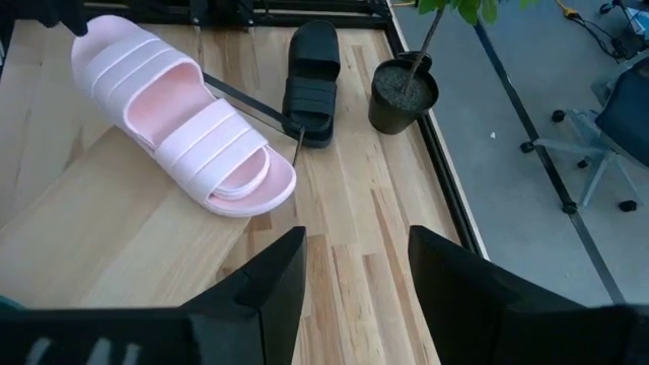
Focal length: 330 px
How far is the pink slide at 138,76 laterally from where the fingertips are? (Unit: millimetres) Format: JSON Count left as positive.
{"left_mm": 196}
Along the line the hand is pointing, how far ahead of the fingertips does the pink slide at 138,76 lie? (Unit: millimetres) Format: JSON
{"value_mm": 233}
